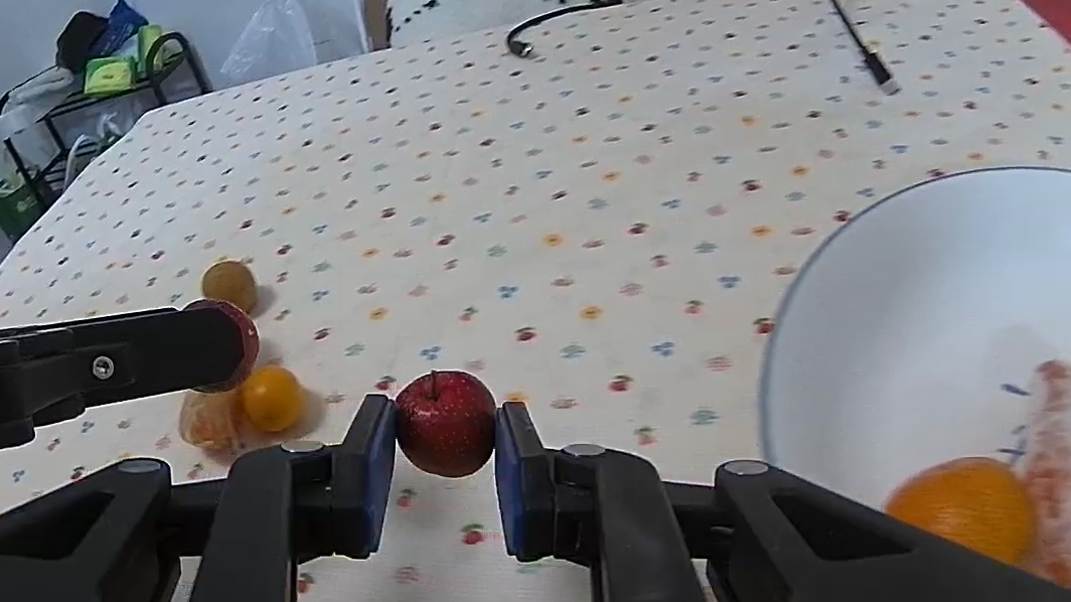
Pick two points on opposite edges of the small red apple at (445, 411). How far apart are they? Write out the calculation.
Actual size ≈ 2.0 cm
Endpoints: (445, 370), (445, 477)
Size in pixels = 477 − 370 = 107 px
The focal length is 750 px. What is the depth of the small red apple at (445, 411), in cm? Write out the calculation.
Depth = focal length × actual size ÷ size in pixels = 750 × 2.0 ÷ 107 = 14.0 cm
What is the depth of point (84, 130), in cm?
189.8
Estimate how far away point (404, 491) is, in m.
0.238
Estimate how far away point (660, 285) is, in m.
0.285
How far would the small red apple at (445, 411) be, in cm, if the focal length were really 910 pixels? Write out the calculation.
Depth = focal length × actual size ÷ size in pixels = 910 × 2.0 ÷ 107 = 17.0 cm
